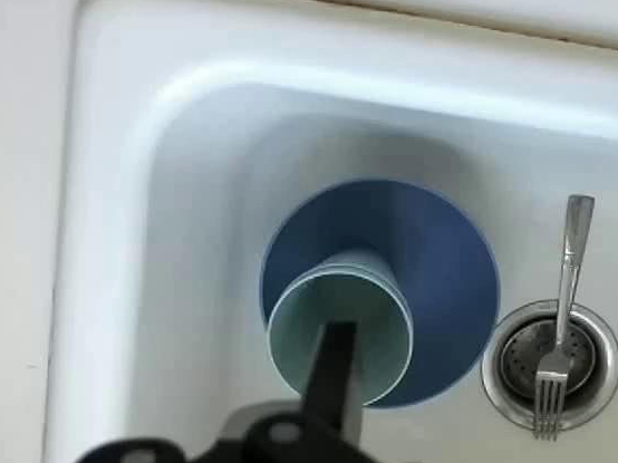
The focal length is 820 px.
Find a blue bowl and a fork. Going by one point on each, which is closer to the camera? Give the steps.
Blue bowl: pixel (386, 218), depth ≈ 56.8 cm
Fork: pixel (550, 383), depth ≈ 67.7 cm
Compare the depths: 56.8 < 67.7
Closer: blue bowl
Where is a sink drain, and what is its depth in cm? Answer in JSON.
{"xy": [520, 340], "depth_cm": 67.1}
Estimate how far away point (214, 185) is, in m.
0.55
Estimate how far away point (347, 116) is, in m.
0.60
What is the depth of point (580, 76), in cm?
42.3
